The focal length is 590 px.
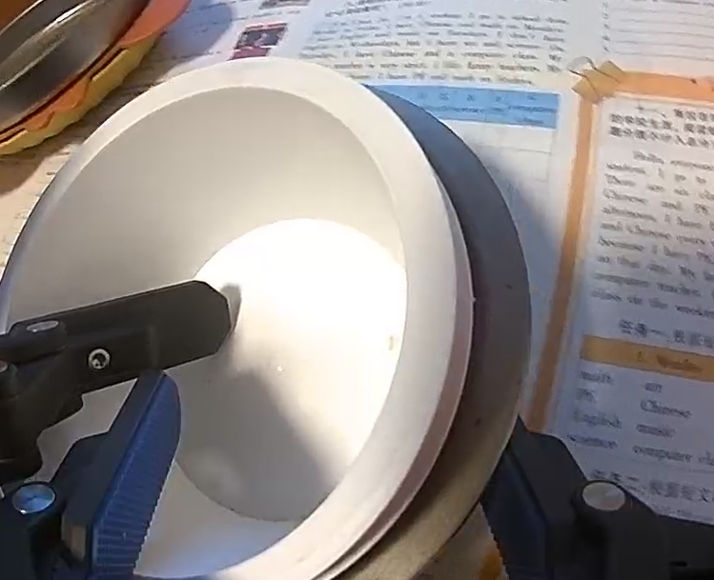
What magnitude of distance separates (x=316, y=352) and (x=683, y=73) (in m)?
0.150

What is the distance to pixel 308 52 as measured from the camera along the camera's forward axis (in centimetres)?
22.6

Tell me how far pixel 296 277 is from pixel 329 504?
68 millimetres

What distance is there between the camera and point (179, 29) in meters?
0.274

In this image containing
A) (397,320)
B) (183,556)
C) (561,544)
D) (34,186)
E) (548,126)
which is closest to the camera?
(561,544)

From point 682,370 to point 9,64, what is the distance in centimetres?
36.6

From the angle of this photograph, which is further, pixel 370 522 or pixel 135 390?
pixel 135 390

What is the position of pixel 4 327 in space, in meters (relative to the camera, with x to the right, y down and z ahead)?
(-0.082, 0.011, 0.119)

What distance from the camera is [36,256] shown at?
124 mm

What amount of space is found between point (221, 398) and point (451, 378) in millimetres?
72

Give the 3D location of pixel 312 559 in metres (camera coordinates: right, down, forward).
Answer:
(-0.006, 0.040, 0.081)

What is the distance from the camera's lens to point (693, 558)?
67 mm

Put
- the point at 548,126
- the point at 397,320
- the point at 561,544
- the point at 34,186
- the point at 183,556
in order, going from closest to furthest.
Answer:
the point at 561,544
the point at 183,556
the point at 397,320
the point at 548,126
the point at 34,186

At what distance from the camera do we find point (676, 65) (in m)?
0.168

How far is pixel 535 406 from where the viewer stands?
0.139 meters

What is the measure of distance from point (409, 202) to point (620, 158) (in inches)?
3.90

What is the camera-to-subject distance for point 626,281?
145 millimetres

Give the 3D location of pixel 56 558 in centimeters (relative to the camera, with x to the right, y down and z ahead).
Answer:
(-4.0, 3.8, 6.7)

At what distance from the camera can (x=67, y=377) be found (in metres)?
0.104

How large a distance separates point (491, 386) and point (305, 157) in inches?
2.56

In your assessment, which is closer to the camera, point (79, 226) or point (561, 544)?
point (561, 544)

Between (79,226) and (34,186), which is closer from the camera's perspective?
(79,226)

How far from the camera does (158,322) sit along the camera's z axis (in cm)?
12.7
